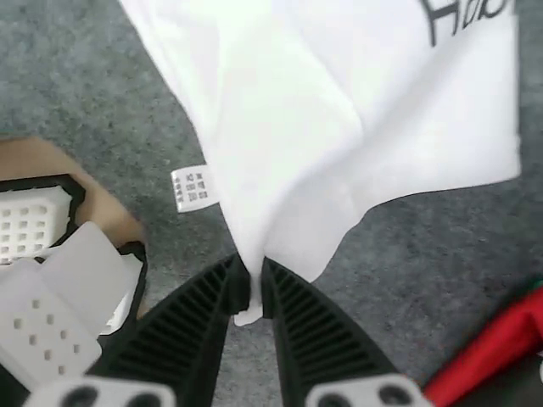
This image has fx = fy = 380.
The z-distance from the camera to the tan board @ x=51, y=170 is 21 centimeters.
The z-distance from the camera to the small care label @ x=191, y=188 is 20 centimeters.
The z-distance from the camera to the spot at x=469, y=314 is 22 centimeters.
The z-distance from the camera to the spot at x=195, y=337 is 9 centimeters.
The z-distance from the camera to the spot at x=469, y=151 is 18 centimeters.
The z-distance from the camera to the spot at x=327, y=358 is 9 centimeters.
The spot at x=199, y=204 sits 21 centimeters from the camera.
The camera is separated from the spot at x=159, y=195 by 21 centimeters.
